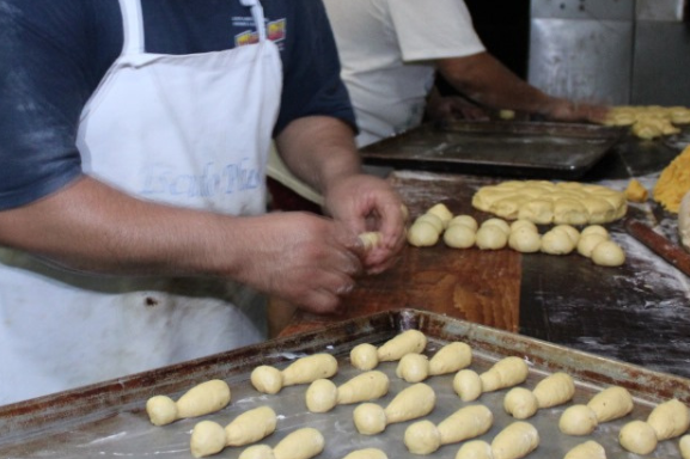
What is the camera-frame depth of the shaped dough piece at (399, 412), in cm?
141.5
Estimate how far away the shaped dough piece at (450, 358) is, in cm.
155.8
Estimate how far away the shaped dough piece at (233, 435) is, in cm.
132.9
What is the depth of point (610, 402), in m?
1.392
